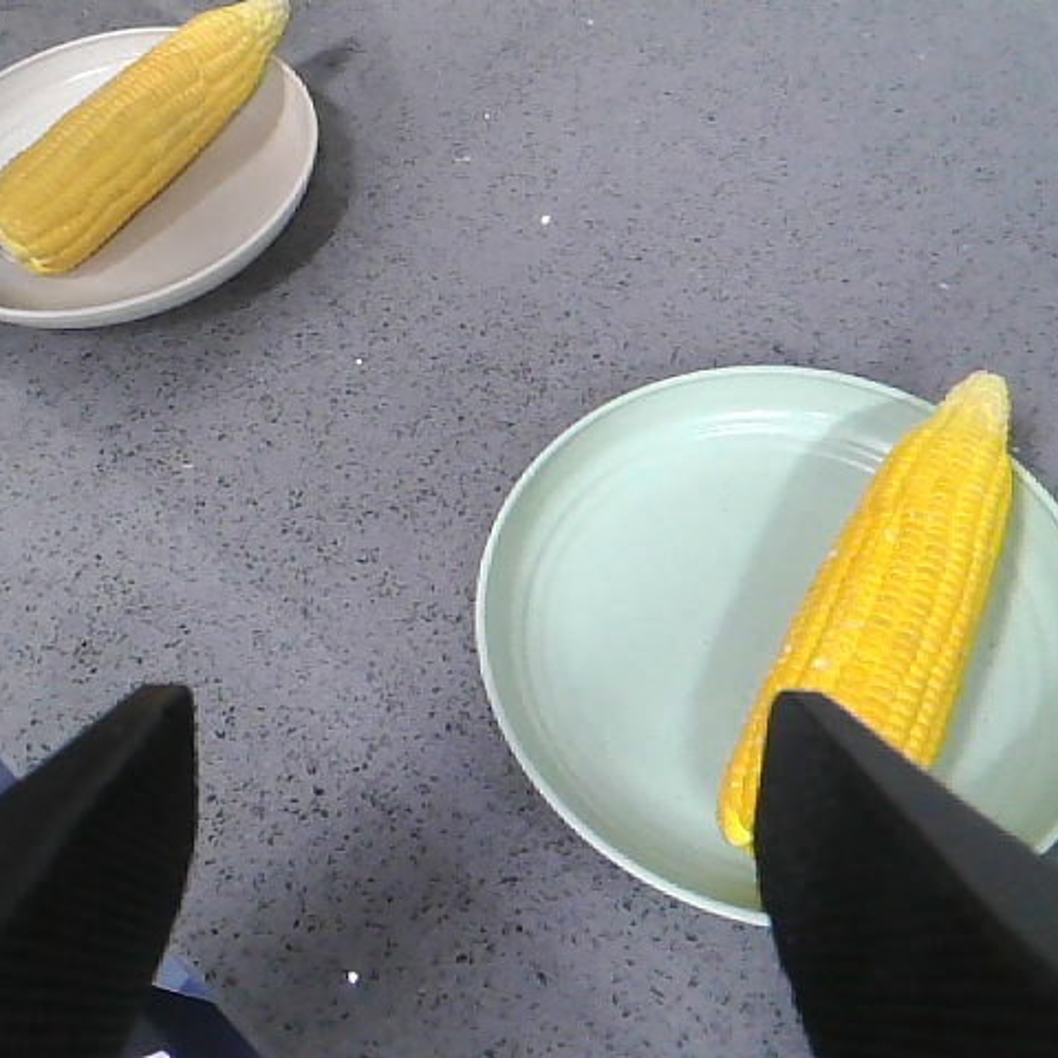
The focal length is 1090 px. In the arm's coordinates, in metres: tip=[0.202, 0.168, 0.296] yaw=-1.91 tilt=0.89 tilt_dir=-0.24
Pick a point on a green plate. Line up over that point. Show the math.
Green plate: at (620, 574)
Where the gripper would land: (563, 985)
Error right in the picture ~ 0.024 m
Error up in the picture ~ 0.128 m
Picture right, in the arm's axes = (cos(yaw), sin(yaw)) = (cos(-1.91), sin(-1.91)) = (-0.333, -0.943)
Picture up, in the arm's axes = (-sin(yaw), cos(yaw)) = (0.943, -0.333)
Move = error right * picture right + error up * picture up = 0.024 * (-0.333, -0.943) + 0.128 * (0.943, -0.333) = (0.113, -0.065) m
Goal = tip + move = (0.202, 0.168) + (0.113, -0.065) = (0.315, 0.103) m
Distance to move = sqrt(0.113**2 + (-0.065)**2) = 0.130 m
Lined up before the move (within 0.02 m)? 0.130 >= 0.02, so no
